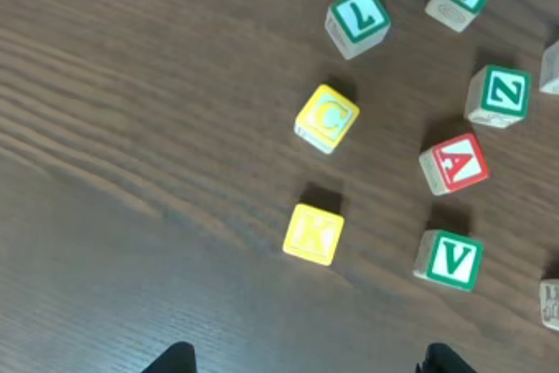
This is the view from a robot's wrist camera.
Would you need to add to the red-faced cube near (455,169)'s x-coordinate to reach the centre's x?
no
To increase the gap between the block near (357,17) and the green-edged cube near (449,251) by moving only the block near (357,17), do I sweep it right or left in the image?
left
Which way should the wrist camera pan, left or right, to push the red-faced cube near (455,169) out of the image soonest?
left
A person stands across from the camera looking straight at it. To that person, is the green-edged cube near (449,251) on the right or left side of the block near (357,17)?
left
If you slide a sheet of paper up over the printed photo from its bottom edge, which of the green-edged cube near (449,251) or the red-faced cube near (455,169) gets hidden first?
the green-edged cube
